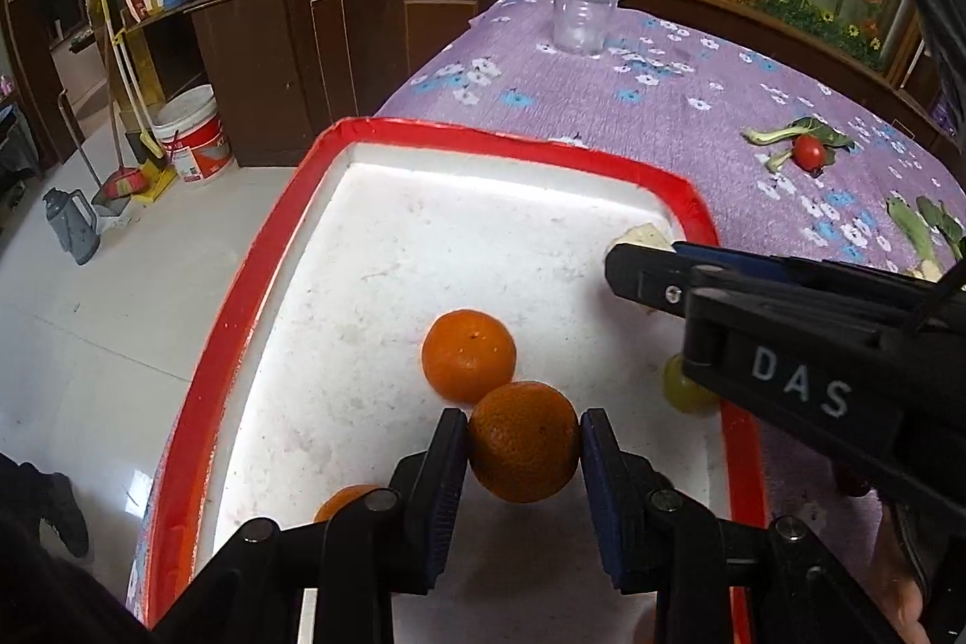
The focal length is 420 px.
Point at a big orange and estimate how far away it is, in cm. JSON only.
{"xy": [522, 431], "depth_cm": 11.0}
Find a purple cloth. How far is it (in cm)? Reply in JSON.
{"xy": [670, 95], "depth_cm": 34.2}
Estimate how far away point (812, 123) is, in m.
0.341
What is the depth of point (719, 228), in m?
0.242
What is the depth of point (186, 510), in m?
0.099
